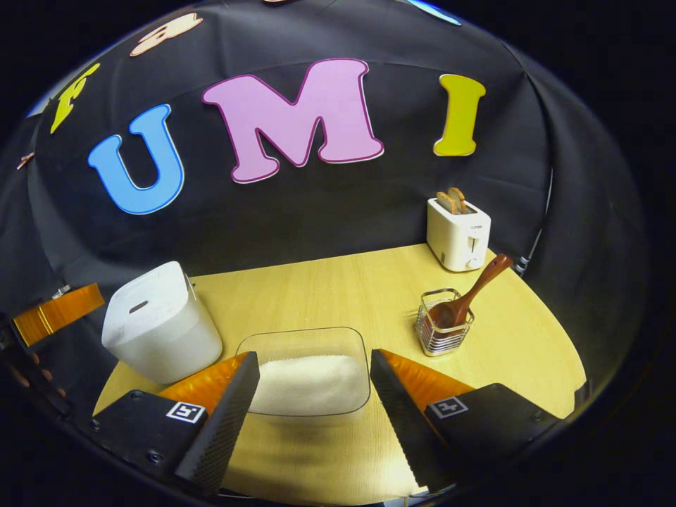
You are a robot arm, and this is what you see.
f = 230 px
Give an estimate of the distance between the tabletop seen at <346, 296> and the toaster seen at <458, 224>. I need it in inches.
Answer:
13.5 inches
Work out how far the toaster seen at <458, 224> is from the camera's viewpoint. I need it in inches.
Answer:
19.3 inches
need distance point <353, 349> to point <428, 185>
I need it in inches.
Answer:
20.5 inches
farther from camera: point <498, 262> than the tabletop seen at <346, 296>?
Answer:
no
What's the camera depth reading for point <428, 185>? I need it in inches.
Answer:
23.2 inches
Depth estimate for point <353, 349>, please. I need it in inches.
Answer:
15.9 inches
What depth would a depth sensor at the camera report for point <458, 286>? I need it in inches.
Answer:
20.2 inches
